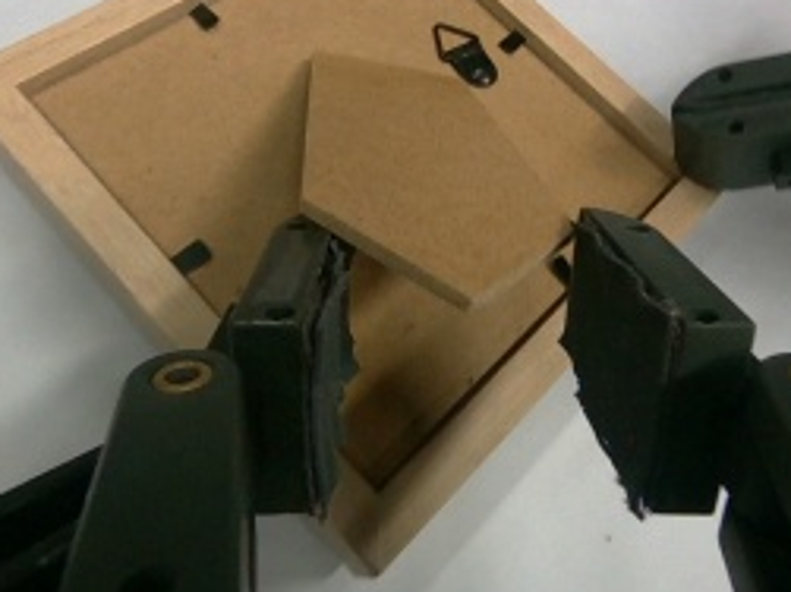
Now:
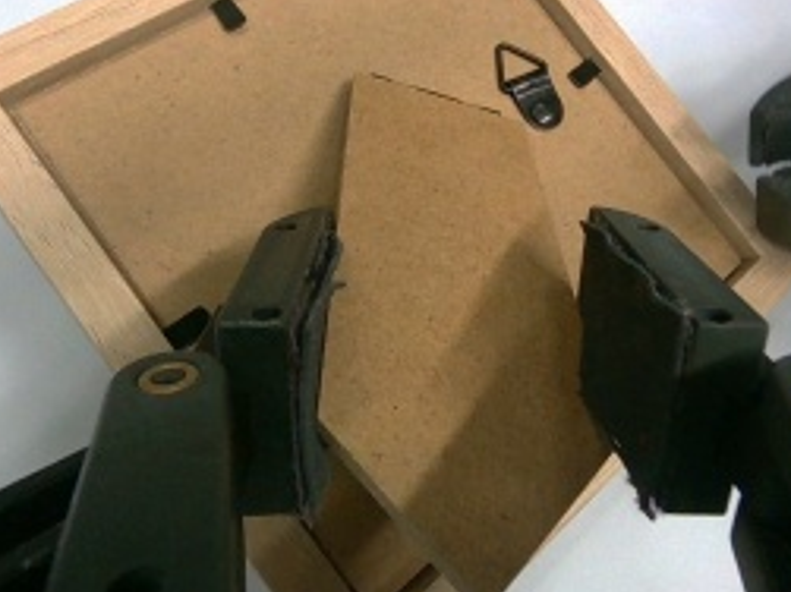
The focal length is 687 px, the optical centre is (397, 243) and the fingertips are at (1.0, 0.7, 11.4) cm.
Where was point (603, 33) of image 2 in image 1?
[525, 9]
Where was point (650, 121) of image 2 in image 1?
[574, 74]
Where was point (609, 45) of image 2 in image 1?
[531, 18]
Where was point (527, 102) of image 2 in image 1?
[466, 67]
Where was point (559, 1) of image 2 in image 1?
out of view
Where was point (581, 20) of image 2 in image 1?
[505, 1]
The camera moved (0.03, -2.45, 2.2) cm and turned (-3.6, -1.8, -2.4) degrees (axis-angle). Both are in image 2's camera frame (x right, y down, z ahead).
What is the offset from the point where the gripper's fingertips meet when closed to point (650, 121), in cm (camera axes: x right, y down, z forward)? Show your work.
Match in image 1: (574, 74)
Lens distortion: small
Without the rotation = (574, 74) rotated by (3.6, 1.8, 2.4) degrees = (609, 34)
Disparity in y = 34 − 121 = -87 px
Pixels from centre = 34 − 243 = -209 px
Depth = (focal length × move down − pixels from centre × move ahead) ÷ disparity = (687 × (-2.45) − (-209) × 2.2) ÷ (-87) = (-1683.15 − (-459.8)) ÷ (-87) = -1223.35 ÷ (-87) = 14.1 cm
Right of the camera = (x − centre x) × depth ÷ focal length = (650 − 397) × 14.1 ÷ 687 = 5.2 cm
Down from the camera = (y − centre y) × depth ÷ focal length = (121 − 243) × 14.1 ÷ 687 = -2.5 cm
From the fingertips = (right, down, depth) − fingertips = (5.2, -2.5, 14.1) − (1.0, 0.7, 11.4) = (4.2, -3.2, 2.7) cm
Between the fingers? no
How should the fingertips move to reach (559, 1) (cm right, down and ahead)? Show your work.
Match in image 1: out of view, so can't triangulate
Depth ≈ 14.2 cm
Right of the camera = (x − centre x) × depth ÷ focal length = (559 − 397) × 14.2 ÷ 687 = 3.3 cm
Down from the camera = (y − centre y) × depth ÷ focal length = (1 − 243) × 14.2 ÷ 687 = -5.0 cm
From the fingertips = (right, down, depth) − fingertips = (3.3, -5.0, 14.2) − (1.0, 0.7, 11.4) = (2.3, -5.7, 2.8) cm
Between the fingers? no
